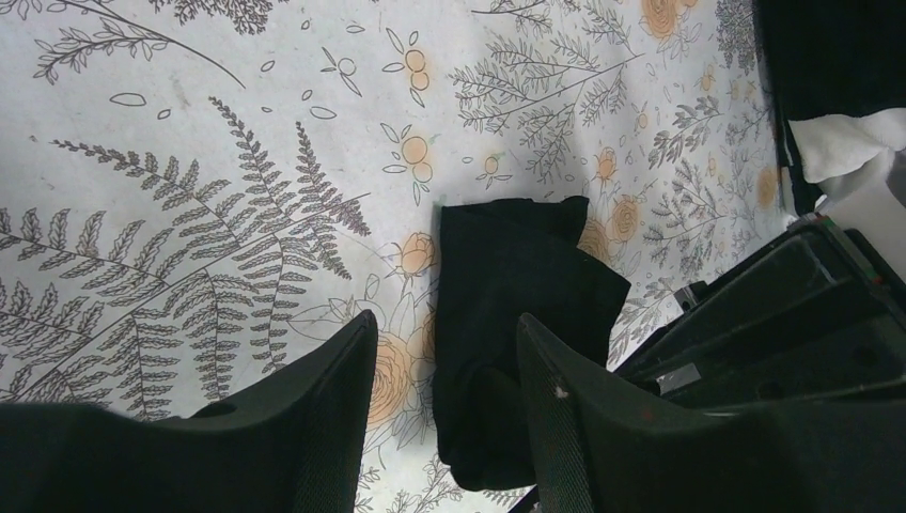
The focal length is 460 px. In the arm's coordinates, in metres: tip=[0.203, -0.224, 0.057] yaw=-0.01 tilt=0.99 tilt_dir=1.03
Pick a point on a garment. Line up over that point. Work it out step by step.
Garment: pixel (517, 271)
Going straight down, the gripper lands at: (375, 300)
Offset right in the image: about 0.068 m
Offset up in the image: about 0.009 m
Image right, in the arm's axes = (cos(yaw), sin(yaw)) = (cos(-0.01), sin(-0.01)) = (1.000, -0.010)
Image up, in the arm's axes = (-sin(yaw), cos(yaw)) = (0.010, 1.000)
Move = offset right * image right + offset up * image up = 0.068 * (1.000, -0.010) + 0.009 * (0.010, 1.000) = (0.068, 0.008) m
Target = tip + move = (0.203, -0.224) + (0.068, 0.008) = (0.271, -0.216) m
Length of the move = sqrt(0.068^2 + 0.008^2) = 0.068 m
Lined up already (within 0.02 m)? 0.068 >= 0.02, so no
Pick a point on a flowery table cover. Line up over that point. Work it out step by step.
Flowery table cover: pixel (244, 138)
Going straight down, the gripper lands at: (375, 300)
Offset right in the image: about -0.049 m
Offset up in the image: about 0.060 m
Image right, in the arm's axes = (cos(yaw), sin(yaw)) = (cos(-0.01), sin(-0.01)) = (1.000, -0.010)
Image up, in the arm's axes = (-sin(yaw), cos(yaw)) = (0.010, 1.000)
Move = offset right * image right + offset up * image up = -0.049 * (1.000, -0.010) + 0.060 * (0.010, 1.000) = (-0.048, 0.060) m
Target = tip + move = (0.203, -0.224) + (-0.048, 0.060) = (0.155, -0.164) m
Length of the move = sqrt((-0.048)^2 + 0.060^2) = 0.077 m
Lined up already (within 0.02 m)? 0.077 >= 0.02, so no
